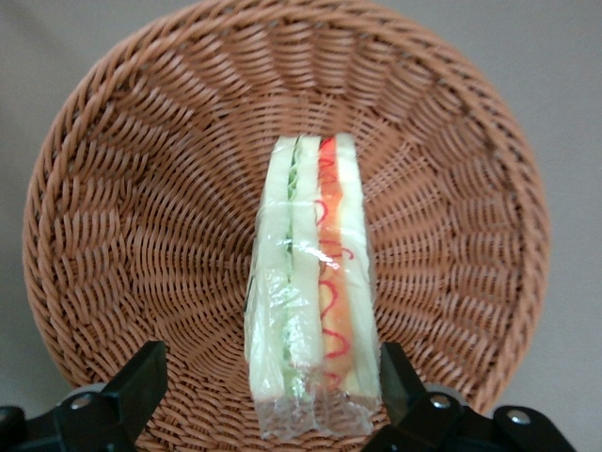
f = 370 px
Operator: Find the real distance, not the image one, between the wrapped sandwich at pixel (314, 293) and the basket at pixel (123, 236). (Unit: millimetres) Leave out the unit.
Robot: 156
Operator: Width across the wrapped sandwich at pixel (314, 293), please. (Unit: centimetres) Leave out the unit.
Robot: 5.5
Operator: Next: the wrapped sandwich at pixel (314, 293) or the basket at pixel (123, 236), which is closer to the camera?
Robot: wrapped sandwich
